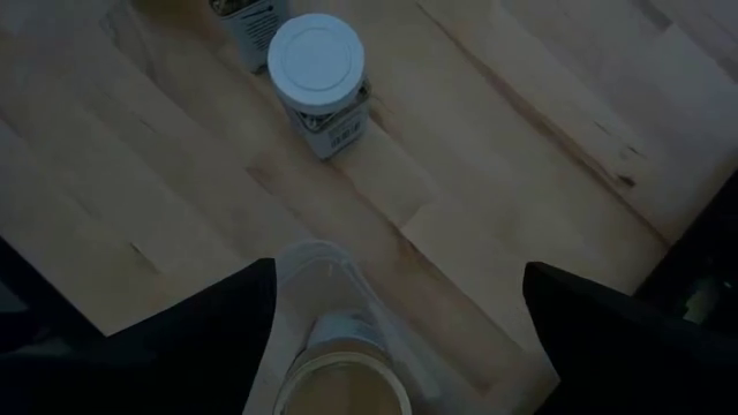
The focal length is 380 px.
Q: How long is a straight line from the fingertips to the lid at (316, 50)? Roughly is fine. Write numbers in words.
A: twelve centimetres
